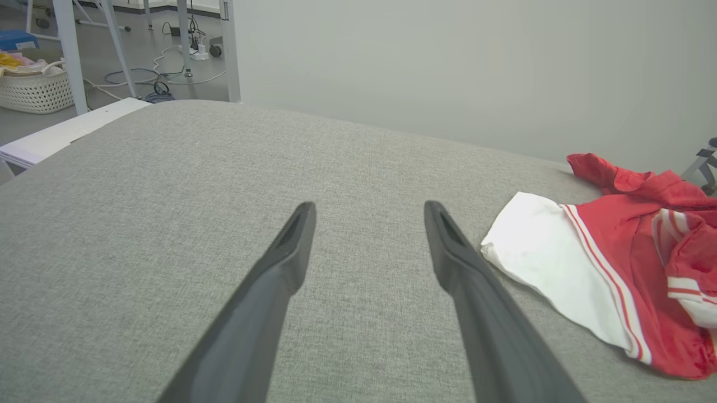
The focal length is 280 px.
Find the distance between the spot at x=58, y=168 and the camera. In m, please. I'd estimate 0.255 m.
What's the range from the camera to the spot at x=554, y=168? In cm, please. I'd estimate 41.4 cm.
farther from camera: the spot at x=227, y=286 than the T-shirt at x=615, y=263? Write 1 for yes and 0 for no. 0
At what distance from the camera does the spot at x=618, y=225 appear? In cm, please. Roughly 27.2 cm from the viewpoint.
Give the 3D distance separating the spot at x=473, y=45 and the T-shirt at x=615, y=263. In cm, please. The distance is about 47.8 cm.
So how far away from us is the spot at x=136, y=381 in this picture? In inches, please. Somewhere near 5.4 in.
